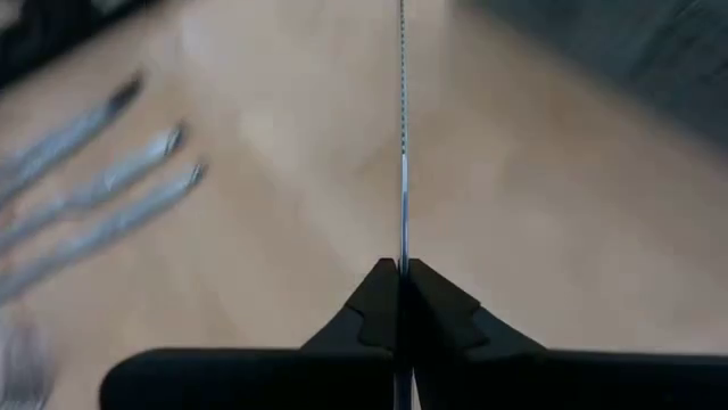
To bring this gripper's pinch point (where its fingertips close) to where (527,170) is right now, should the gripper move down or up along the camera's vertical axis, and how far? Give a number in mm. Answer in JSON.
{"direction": "up", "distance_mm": 43}

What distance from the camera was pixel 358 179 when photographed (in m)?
0.263

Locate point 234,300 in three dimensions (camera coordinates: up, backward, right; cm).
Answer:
(-6.0, -23.5, -8.4)

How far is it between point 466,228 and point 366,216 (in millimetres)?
66

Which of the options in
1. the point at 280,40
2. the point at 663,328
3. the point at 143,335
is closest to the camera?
the point at 663,328

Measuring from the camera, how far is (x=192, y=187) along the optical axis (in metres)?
0.282

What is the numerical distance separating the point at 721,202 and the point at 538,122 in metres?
0.115

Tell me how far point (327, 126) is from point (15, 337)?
259 mm

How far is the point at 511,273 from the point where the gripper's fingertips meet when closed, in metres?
0.134

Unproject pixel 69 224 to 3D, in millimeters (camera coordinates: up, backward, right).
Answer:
(-14, -283, -230)

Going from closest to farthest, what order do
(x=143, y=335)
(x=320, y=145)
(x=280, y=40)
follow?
(x=143, y=335)
(x=320, y=145)
(x=280, y=40)

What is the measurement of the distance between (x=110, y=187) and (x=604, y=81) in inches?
14.80

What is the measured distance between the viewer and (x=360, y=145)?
0.276 m

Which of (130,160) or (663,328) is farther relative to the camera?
(130,160)

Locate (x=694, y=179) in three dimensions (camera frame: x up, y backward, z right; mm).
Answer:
(17, -226, 205)

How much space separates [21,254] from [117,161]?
96 millimetres

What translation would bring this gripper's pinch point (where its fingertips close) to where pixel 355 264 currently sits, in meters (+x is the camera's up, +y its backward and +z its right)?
(-0.019, -0.125, -0.017)

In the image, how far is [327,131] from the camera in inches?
11.32

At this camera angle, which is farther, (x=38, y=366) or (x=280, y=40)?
(x=280, y=40)

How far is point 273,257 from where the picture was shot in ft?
0.803

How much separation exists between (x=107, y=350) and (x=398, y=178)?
0.724 feet

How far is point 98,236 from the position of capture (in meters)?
0.274

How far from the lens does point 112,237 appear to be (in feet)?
0.892

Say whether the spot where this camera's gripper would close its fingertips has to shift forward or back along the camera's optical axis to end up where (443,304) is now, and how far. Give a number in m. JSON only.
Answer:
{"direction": "back", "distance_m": 0.036}

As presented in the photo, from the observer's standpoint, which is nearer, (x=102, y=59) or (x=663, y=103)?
(x=663, y=103)

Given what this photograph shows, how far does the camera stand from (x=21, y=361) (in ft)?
0.778

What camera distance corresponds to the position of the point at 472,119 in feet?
0.893
